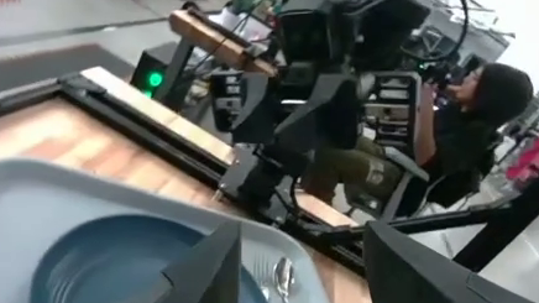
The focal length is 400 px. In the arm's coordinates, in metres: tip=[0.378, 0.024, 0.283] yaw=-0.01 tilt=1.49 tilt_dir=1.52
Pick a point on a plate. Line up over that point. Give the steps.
Plate: pixel (108, 286)
Spot straight below the gripper: below the picture
Offset right in the picture ≈ -0.050 m
Offset up in the picture ≈ 0.235 m
Picture right, in the arm's axes = (cos(yaw), sin(yaw)) = (cos(-0.01), sin(-0.01)) = (1.000, -0.010)
Picture up, in the arm's axes = (-sin(yaw), cos(yaw)) = (0.010, 1.000)
Move = offset right × picture right + offset up × picture up = -0.050 × (1.000, -0.010) + 0.235 × (0.010, 1.000) = (-0.048, 0.235) m
New position = tip + move = (0.378, 0.024) + (-0.048, 0.235) = (0.330, 0.259) m
Distance to move = √((-0.048)² + 0.235²) = 0.240 m
Lined up before the move (within 0.02 m)? 0.240 ≥ 0.02, so no
